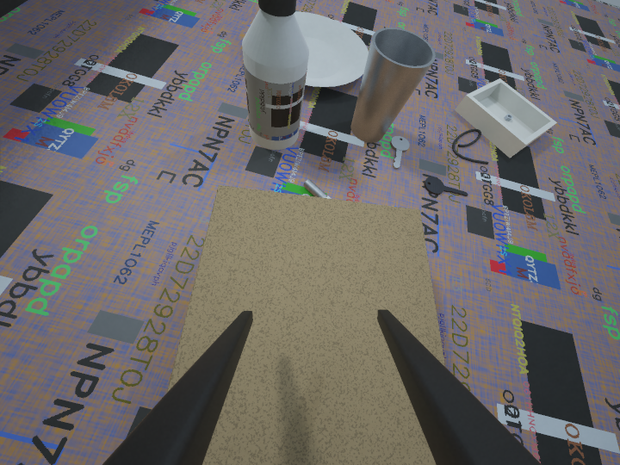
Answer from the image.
**Determine the axial distance between the fingertips and the cup at (x=389, y=80). Use cm.**
~17.1 centimeters.

**nearest to the jaws — the key at (x=399, y=148) or the battery at (x=314, y=189)?**
The battery.

**Is the cup at (x=389, y=80) right of the gripper or left of it?**
Right.

**which direction should the robot hand go, and how much, to face the box at (x=312, y=328) straight on
Use cm.**
0.1 centimeters left; 2.5 centimeters down.

**how far ahead along the gripper direction is the bottle at (x=275, y=74)
Use cm.**
~14.0 centimeters.

